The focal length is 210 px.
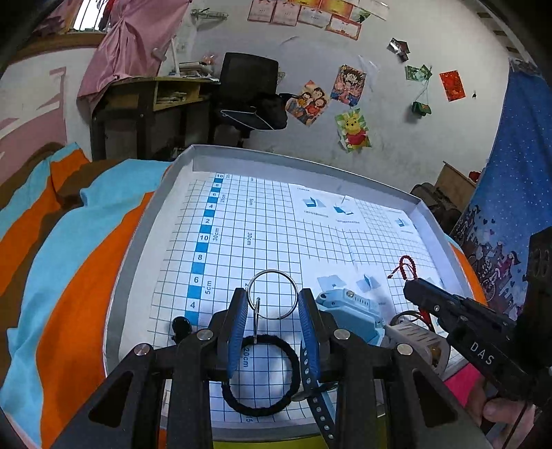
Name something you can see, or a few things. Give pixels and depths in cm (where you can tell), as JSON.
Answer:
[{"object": "light blue watch", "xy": [351, 316], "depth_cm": 11.4}, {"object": "black hair tie", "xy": [259, 376]}, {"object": "metal key ring", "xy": [272, 294]}, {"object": "small white perforated box", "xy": [419, 337], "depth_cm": 10.1}]

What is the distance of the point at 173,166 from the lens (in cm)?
17.7

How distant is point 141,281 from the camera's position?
12.0 cm

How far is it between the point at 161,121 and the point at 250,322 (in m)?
1.69

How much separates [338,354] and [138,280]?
124 mm

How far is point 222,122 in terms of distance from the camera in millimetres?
1156

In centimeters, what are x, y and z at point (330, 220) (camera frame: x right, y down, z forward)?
(6.1, -2.1, 22.1)

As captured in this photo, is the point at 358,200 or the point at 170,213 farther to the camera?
the point at 358,200

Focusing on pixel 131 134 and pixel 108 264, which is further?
pixel 131 134

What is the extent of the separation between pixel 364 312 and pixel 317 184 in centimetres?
17.7

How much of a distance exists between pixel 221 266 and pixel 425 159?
2.37 m

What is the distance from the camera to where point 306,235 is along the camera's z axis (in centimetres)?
19.7

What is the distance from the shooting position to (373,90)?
134.6cm

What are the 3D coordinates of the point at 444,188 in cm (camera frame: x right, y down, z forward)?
(115.9, -35.0, 105.0)

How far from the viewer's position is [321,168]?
9.55 inches

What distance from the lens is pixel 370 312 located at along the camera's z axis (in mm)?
115

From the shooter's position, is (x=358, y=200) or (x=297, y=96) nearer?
(x=358, y=200)

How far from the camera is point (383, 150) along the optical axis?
1.69 meters
